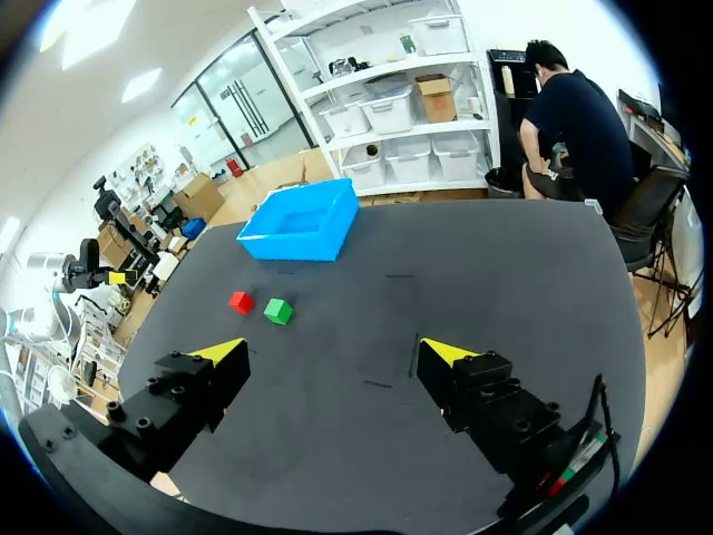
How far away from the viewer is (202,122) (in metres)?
3.213

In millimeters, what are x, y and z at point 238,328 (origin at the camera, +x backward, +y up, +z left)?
(-395, -125, 193)

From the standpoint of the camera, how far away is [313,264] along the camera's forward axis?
1.417 feet

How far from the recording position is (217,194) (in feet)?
9.785

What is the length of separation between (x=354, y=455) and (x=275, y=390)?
0.145 m

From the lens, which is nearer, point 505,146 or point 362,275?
point 362,275

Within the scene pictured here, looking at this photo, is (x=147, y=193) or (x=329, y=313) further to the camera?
(x=147, y=193)

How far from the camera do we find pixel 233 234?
2.175ft

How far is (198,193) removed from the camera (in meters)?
2.725

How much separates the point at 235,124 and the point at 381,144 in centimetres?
317.7

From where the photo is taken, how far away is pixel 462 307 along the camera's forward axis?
0.270 m

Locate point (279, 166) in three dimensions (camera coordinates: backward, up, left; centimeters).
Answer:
(-307.1, 133.1, 90.8)

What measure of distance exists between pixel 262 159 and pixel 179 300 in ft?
12.214

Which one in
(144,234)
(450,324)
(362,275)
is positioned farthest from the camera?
(144,234)

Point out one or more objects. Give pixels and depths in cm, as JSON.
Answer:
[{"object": "red cube", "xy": [242, 302], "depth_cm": 40.3}, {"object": "blue box", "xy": [292, 246], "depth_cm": 42.5}, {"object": "dark counter", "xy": [468, 280], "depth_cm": 29.1}]

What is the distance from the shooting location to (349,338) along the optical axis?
306 millimetres

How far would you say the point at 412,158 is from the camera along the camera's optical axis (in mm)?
1337

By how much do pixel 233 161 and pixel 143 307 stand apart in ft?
9.073
